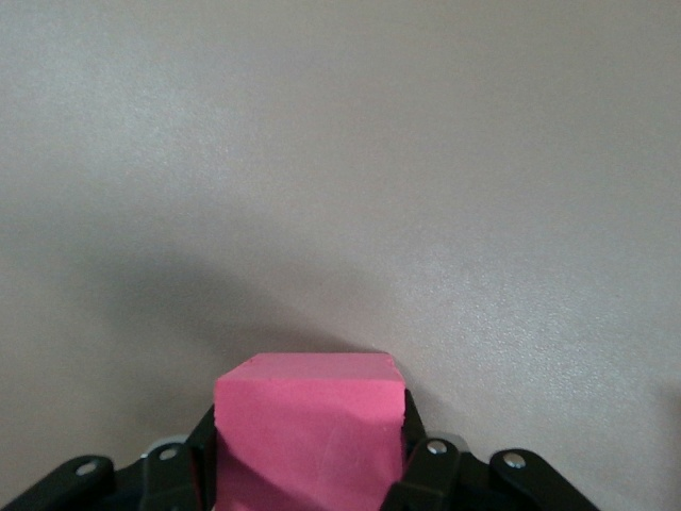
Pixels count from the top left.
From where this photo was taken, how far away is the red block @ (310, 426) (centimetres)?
12.7
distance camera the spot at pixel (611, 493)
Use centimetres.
17.5
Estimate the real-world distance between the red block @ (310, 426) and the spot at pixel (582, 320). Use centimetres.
13.2
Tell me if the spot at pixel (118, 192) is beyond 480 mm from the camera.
no
